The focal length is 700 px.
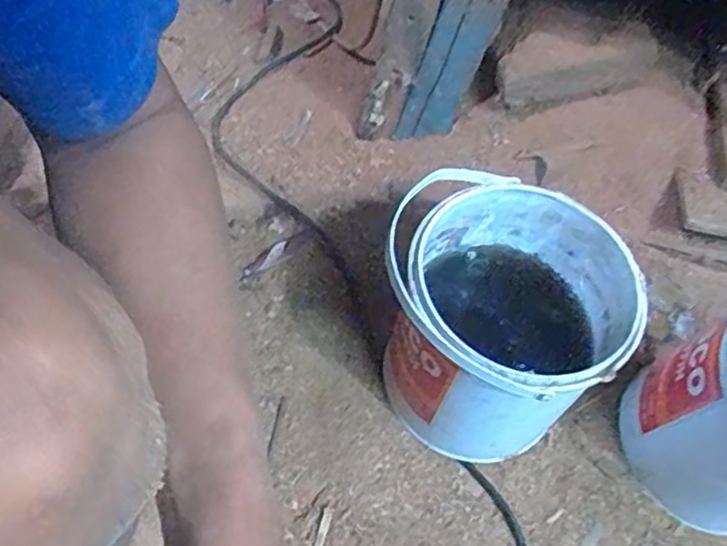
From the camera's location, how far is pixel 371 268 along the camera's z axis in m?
0.748

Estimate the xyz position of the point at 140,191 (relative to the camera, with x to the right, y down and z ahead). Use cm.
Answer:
(-11.4, -4.1, 35.5)

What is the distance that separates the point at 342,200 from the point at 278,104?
0.182 metres

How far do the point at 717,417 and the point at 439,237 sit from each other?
10.42 inches

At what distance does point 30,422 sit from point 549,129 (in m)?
0.669

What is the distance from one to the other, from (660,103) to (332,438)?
51.1 cm

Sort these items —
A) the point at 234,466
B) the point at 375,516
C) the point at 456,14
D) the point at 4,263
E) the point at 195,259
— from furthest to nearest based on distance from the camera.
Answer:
the point at 456,14 → the point at 375,516 → the point at 195,259 → the point at 234,466 → the point at 4,263

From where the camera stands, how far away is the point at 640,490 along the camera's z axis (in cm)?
65.9

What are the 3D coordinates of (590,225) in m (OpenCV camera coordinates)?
(0.190, -0.040, 0.583)

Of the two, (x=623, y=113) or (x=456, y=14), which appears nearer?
(x=456, y=14)

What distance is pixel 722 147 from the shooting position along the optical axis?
790mm

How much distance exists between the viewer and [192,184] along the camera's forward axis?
37.1cm

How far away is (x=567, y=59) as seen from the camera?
729mm

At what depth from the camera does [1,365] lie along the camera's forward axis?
16.9 cm

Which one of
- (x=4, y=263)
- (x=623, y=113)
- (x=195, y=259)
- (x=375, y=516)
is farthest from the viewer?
(x=623, y=113)

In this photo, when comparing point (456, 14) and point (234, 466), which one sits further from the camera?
point (456, 14)

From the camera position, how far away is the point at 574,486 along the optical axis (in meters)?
0.656

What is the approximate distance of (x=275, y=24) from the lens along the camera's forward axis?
0.964 m

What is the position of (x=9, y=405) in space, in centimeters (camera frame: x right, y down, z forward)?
(-8.6, 3.2, 16.8)

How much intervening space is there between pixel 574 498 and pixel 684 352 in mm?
169

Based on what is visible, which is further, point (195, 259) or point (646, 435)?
point (646, 435)

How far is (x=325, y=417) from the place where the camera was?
65.8 cm

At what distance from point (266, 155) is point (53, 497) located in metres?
0.685
